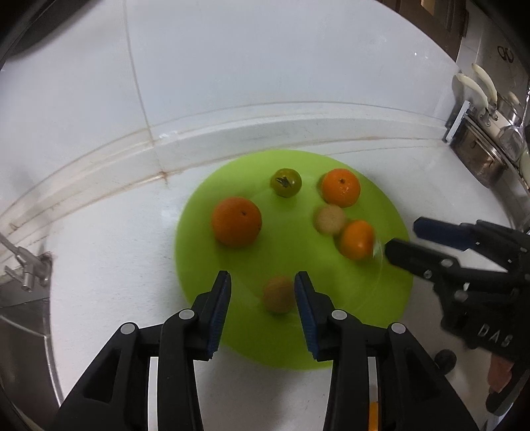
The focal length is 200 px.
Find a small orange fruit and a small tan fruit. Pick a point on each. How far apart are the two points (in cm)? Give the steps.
Small orange fruit: at (236, 219), depth: about 15.0 cm
Small tan fruit: at (278, 290), depth: about 13.3 cm
Offset across the image: about 5.7 cm
Depth offset = 15.0 - 13.3 = 1.7 cm
Total distance = sqrt(offset across the image^2 + depth offset^2) = sqrt(5.7^2 + 1.7^2) = 5.9 cm
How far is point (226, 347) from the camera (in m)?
0.130
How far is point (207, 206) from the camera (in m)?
0.180
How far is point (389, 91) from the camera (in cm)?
23.9
